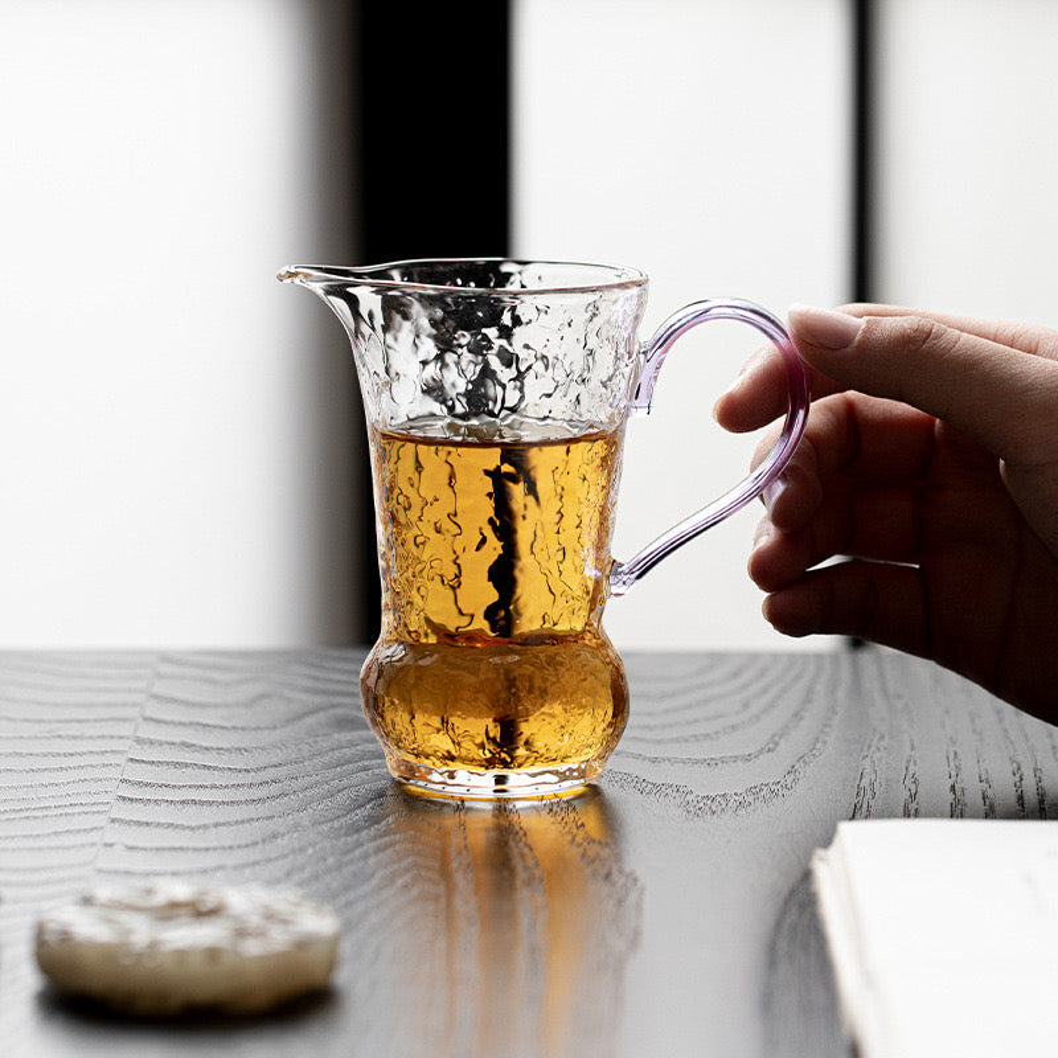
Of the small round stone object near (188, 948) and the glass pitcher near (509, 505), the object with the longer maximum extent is the glass pitcher.
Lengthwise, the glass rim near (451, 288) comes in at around 8.1 cm.
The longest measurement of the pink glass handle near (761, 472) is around 7.1 cm.
